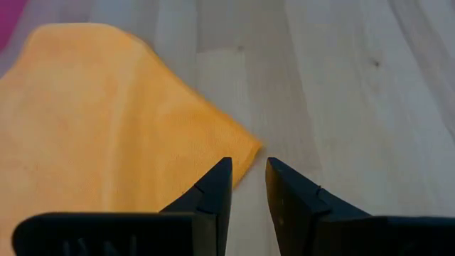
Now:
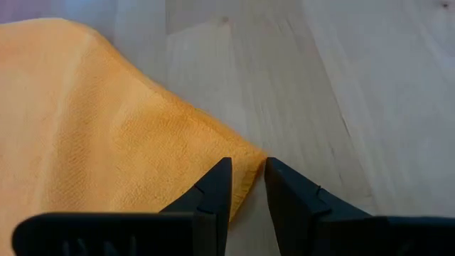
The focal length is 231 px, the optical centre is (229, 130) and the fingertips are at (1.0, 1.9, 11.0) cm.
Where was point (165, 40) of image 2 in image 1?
[196, 56]
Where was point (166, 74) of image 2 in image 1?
[197, 81]
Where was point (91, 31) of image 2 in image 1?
[139, 41]
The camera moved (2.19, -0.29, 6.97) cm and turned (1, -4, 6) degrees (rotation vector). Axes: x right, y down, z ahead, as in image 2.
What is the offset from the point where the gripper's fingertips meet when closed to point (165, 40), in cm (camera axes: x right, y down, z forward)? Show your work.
Match in image 1: (196, 56)
Lens distortion: small
Without the rotation = (196, 56) rotated by (-1, 4, -6) degrees = (205, 64)
Shift in x = 205 - 165 = 40 px
Pixels from centre = 205 - 229 = -24 px
Depth = (focal length · move right - pixels from centre · move ahead) / shift = (231 · 2.19 - (-24) · 6.97) / 40 = (505.89 - (-167.28)) / 40 = 673.17 / 40 = 16.8 cm
Right of the camera = (x - centre x) · depth / focal length = (165 - 229) · 16.8 / 231 = -4.7 cm
Down from the camera = (y - centre y) · depth / focal length = (40 - 130) · 16.8 / 231 = -6.5 cm
From the fingertips = (right, down, depth) - fingertips = (-4.7, -6.5, 16.8) - (1.0, 1.9, 11.0) = (-5.7, -8.4, 5.8) cm
Between the fingers? no
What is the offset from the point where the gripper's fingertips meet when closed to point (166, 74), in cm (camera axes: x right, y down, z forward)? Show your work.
Match in image 1: (197, 81)
Lens distortion: small
Without the rotation = (197, 81) rotated by (-1, 4, -6) degrees = (209, 88)
Shift in x = 209 - 166 = 43 px
Pixels from centre = 209 - 229 = -20 px
Depth = (focal length · move right - pixels from centre · move ahead) / shift = (231 · 2.19 - (-20) · 6.97) / 43 = (505.89 - (-139.4)) / 43 = 645.29 / 43 = 15.0 cm
Right of the camera = (x - centre x) · depth / focal length = (166 - 229) · 15.0 / 231 = -4.1 cm
Down from the camera = (y - centre y) · depth / focal length = (74 - 130) · 15.0 / 231 = -3.6 cm
From the fingertips = (right, down, depth) - fingertips = (-4.1, -3.6, 15.0) - (1.0, 1.9, 11.0) = (-5.1, -5.5, 4.0) cm
Between the fingers? no
